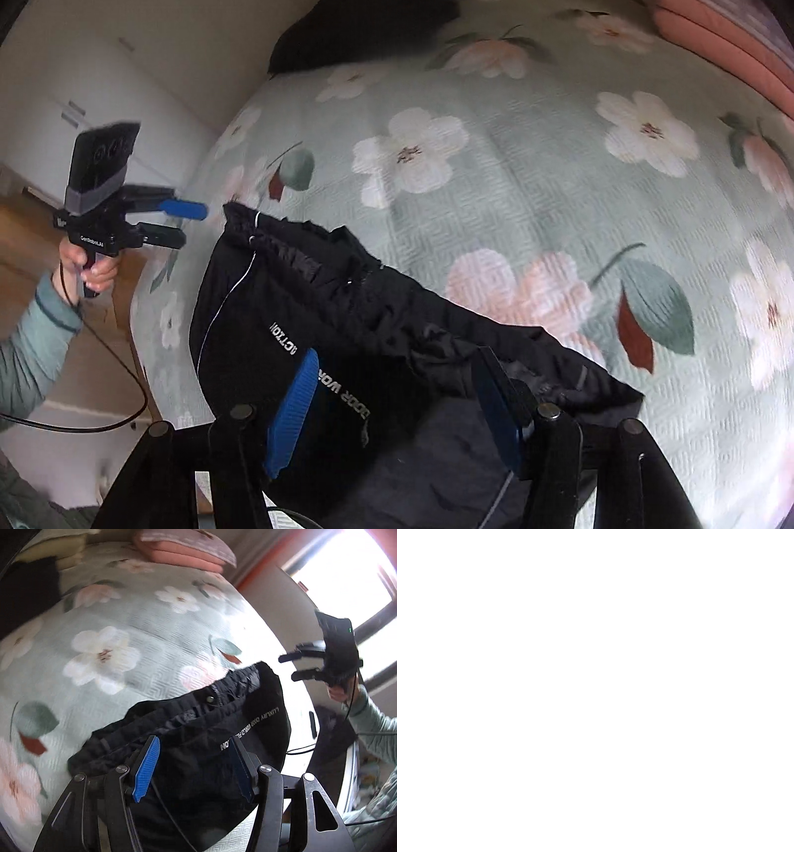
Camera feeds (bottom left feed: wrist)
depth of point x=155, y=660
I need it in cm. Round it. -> 38
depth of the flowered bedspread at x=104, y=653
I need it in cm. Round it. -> 32
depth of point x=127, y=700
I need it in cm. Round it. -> 31
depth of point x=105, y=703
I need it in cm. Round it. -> 28
